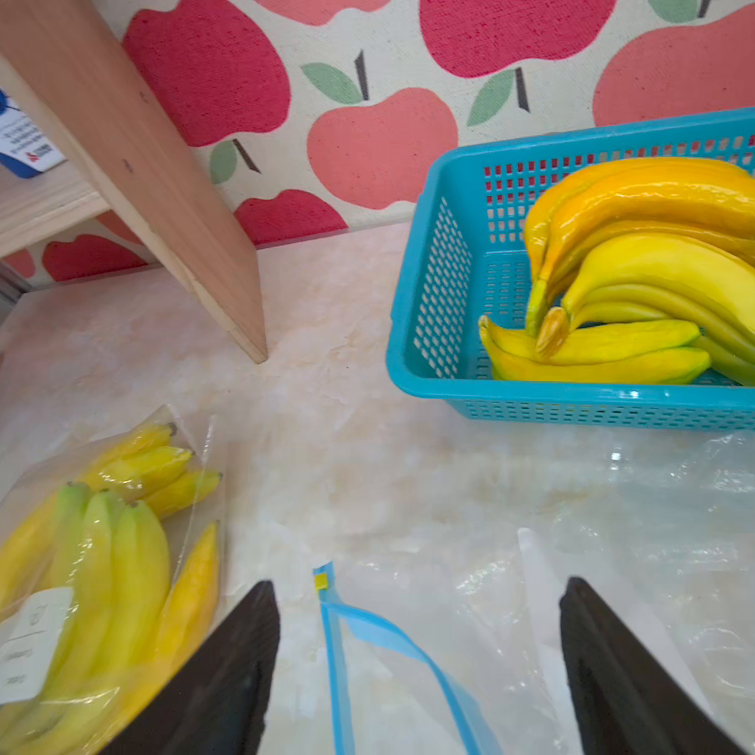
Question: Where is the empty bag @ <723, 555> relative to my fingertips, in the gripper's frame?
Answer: It's 20.6 cm to the right, 14.6 cm down and 13.9 cm forward in the gripper's frame.

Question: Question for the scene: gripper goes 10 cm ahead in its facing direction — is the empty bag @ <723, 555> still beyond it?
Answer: yes

